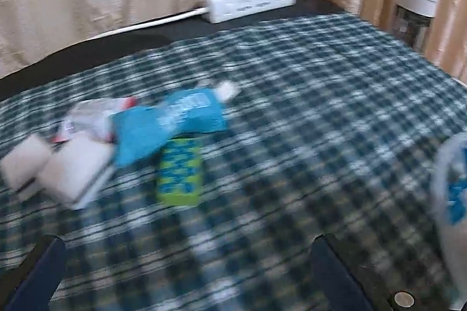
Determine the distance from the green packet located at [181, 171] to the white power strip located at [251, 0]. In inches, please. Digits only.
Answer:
14.5
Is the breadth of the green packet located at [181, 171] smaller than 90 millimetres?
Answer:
Yes
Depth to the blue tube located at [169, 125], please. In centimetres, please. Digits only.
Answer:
24.4
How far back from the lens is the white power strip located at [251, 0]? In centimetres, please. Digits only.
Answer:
45.6
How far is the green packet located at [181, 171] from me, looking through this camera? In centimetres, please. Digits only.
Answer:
23.6
